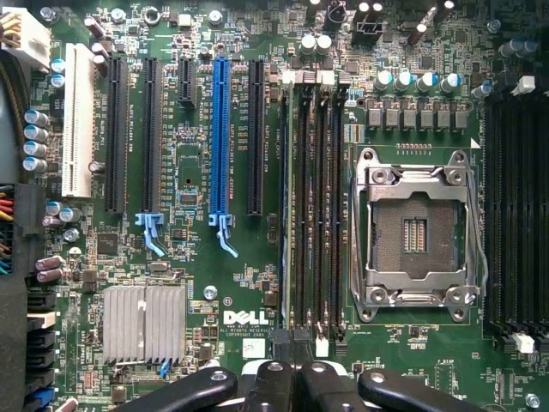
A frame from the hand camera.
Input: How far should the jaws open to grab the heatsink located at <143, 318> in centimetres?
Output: 4.6 centimetres
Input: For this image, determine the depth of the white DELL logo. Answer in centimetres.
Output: 20.2 centimetres
